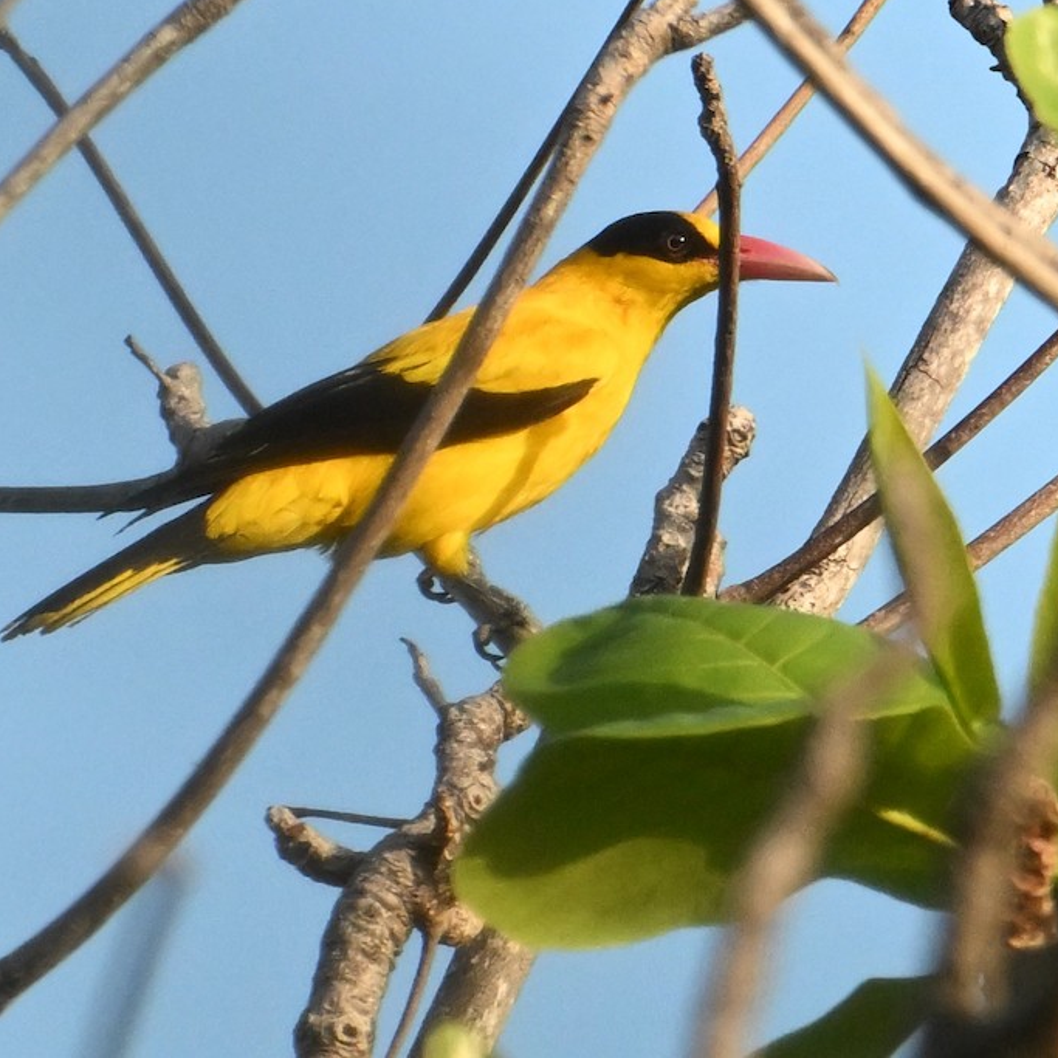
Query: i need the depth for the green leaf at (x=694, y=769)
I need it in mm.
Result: From the viewpoint of this photo, the green leaf at (x=694, y=769) is 784 mm away.
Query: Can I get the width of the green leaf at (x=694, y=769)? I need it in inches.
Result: A grasp on the green leaf at (x=694, y=769) requires a jaw opening of about 3.3 in.
